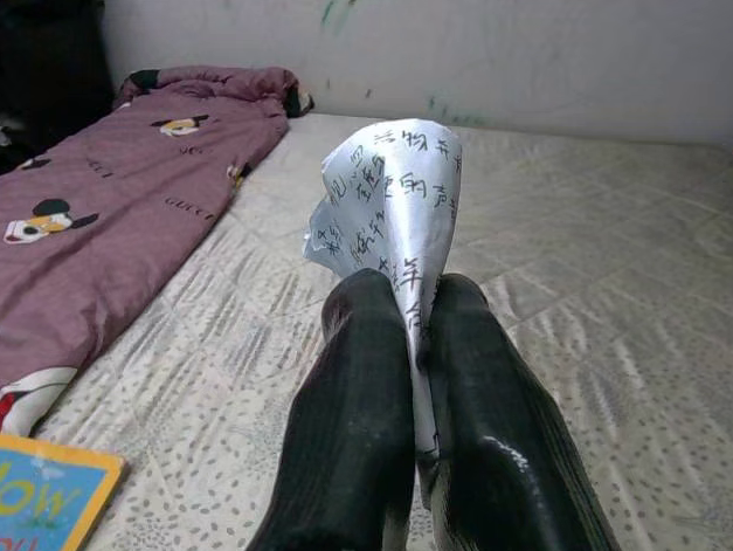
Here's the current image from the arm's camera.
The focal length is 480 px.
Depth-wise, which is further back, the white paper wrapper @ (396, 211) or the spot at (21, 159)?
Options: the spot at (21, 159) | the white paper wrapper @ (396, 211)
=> the spot at (21, 159)
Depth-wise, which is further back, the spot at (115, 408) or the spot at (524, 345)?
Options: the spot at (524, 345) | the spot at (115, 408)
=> the spot at (524, 345)
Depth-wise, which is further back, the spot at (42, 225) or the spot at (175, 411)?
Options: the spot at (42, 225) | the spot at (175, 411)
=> the spot at (42, 225)
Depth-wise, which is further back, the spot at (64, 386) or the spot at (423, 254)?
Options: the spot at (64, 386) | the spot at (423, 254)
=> the spot at (64, 386)
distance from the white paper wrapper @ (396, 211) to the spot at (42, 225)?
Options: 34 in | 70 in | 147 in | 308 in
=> 34 in
